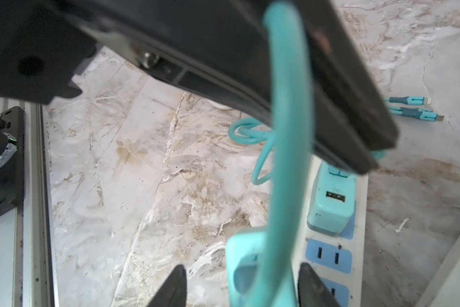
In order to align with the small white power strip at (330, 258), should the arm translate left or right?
That's right.
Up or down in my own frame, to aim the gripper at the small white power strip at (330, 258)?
You'd move down.
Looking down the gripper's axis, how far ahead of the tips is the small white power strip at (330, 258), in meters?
Something like 0.061 m.
